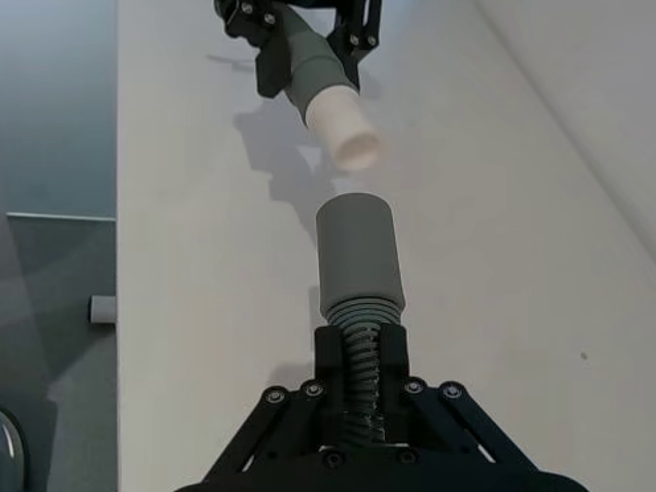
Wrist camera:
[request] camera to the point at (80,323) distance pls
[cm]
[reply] Approximately 110.7 cm.
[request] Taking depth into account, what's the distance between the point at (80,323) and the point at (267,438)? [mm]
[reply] Close to 1105 mm.
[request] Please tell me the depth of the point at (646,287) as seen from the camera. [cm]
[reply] Looks like 41.7 cm.
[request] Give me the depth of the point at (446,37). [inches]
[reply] I'd estimate 24.4 in.
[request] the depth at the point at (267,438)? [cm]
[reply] 13.5 cm.
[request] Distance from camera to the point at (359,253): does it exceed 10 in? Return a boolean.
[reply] false
